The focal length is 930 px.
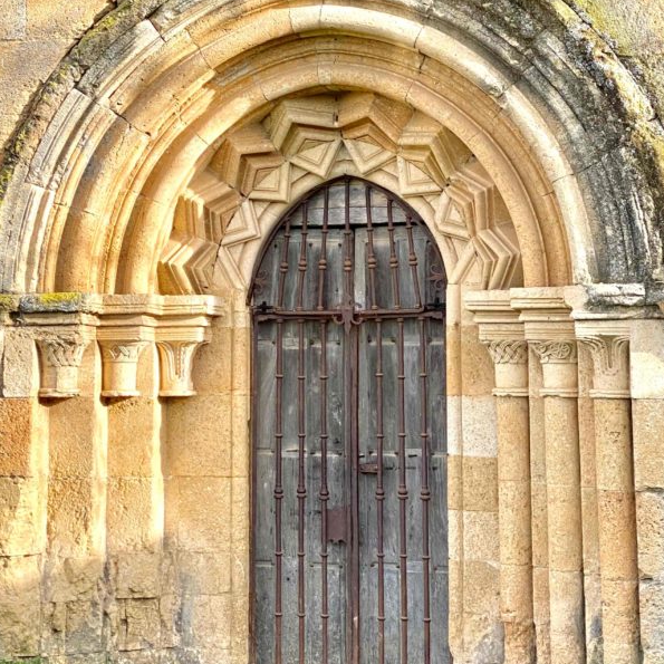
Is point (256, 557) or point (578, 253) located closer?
point (578, 253)

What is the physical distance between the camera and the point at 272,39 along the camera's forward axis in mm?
4758

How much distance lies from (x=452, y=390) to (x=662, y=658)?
5.43ft

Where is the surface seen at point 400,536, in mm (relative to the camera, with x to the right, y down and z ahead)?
(375, 1124, 5096)

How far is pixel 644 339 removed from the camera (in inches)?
165

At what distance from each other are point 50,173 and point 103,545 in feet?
6.42

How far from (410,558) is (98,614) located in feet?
5.54

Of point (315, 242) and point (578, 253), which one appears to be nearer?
point (578, 253)

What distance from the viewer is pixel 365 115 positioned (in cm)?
503

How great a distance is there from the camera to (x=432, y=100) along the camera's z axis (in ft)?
15.7

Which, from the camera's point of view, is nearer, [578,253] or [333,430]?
[578,253]

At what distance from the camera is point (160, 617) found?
16.4 ft

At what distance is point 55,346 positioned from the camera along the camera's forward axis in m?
4.76

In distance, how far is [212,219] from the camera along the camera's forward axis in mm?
5357

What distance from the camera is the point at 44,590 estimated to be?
4822 millimetres

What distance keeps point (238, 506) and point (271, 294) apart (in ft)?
3.98

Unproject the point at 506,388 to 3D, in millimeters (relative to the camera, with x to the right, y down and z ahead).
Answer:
(884, 289, 4703)

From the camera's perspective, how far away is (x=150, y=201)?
5.00m

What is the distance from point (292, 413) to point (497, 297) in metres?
1.36

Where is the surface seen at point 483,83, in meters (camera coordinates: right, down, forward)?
(0.73, -1.20, 4.48)

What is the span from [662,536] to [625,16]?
2.43m
